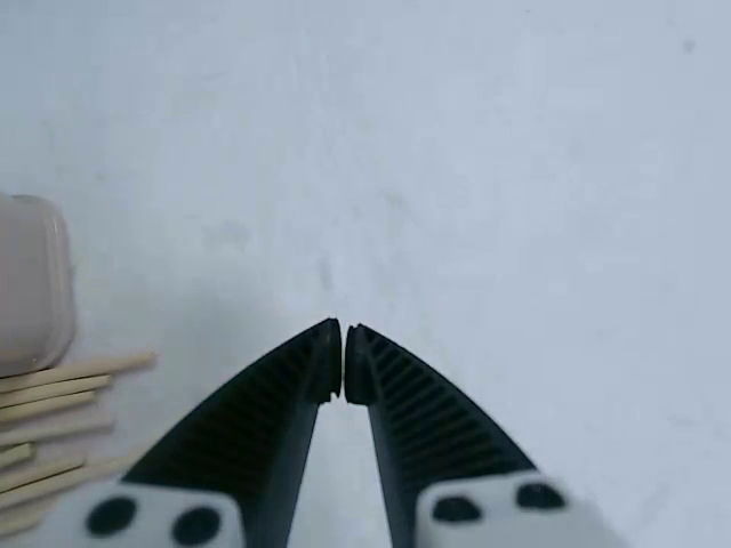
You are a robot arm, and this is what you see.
Q: distance between the surface at x=500, y=127 and the surface at x=610, y=26 in cm? Reply in plain English.
=> Roughly 6.2 cm in a straight line.
What's the distance to the surface at x=500, y=127 from the camera position in cm? Reply in plain English.
=> Depth: 21.1 cm.
Can you measure the surface at x=157, y=369 to the surface at x=473, y=109 in cm? Reply in plain English.
=> That's roughly 16.5 cm.
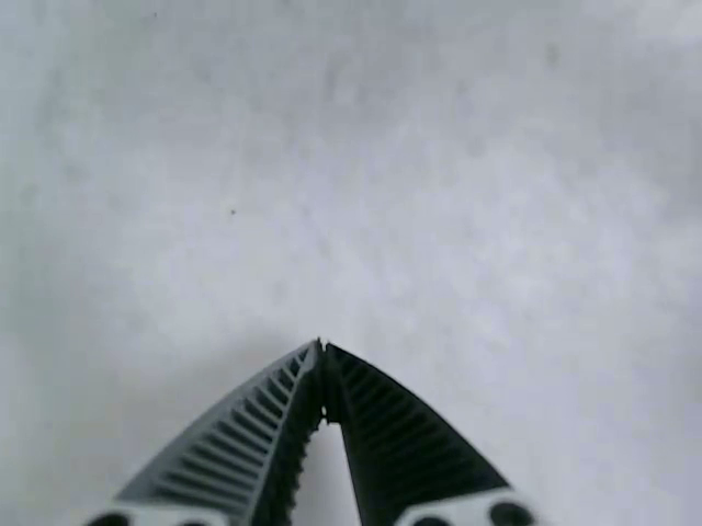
Q: distance between the surface at x=32, y=265 and the surface at x=391, y=320 in cm? Reply in plain English.
=> Roughly 10.6 cm in a straight line.
What's the distance to the surface at x=391, y=320 from the camera position in cm? Reply in plain English.
=> Depth: 13.7 cm.
Can you measure the surface at x=384, y=336 to the surface at x=337, y=217 in cm? Reply in plain English.
=> That's roughly 3.6 cm.
